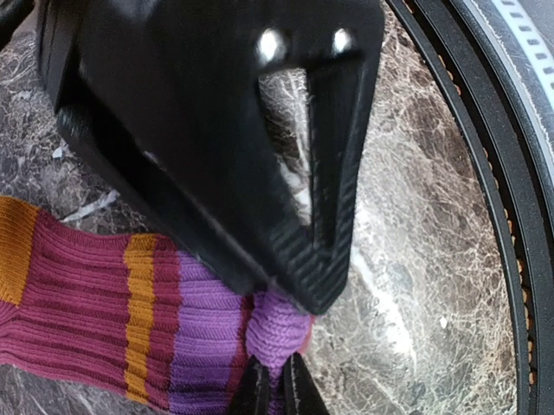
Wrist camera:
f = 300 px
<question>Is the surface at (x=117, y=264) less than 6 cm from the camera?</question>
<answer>No.</answer>
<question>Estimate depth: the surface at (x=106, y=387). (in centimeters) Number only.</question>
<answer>9.5</answer>
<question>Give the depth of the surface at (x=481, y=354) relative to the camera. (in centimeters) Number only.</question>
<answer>10.6</answer>
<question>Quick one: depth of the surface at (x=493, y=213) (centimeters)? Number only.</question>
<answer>11.2</answer>
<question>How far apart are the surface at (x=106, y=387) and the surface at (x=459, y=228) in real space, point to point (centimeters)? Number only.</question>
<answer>16.5</answer>
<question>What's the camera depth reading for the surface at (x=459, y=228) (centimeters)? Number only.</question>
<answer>11.1</answer>
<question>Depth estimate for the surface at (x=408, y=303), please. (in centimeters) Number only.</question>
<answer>10.7</answer>
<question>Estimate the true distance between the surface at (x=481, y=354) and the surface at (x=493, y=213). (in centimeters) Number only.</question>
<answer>6.8</answer>
